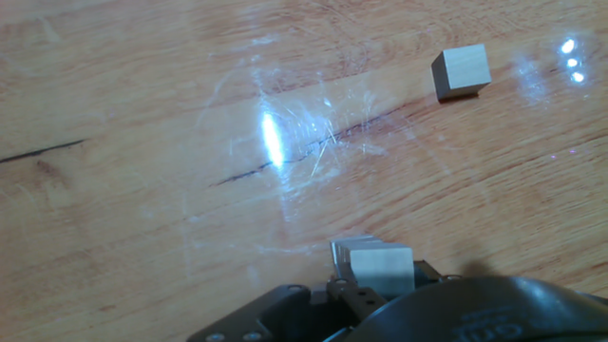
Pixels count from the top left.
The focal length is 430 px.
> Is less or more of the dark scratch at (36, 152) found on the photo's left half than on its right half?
more
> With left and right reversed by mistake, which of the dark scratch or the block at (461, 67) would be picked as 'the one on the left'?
the block
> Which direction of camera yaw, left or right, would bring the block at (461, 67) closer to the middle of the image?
right
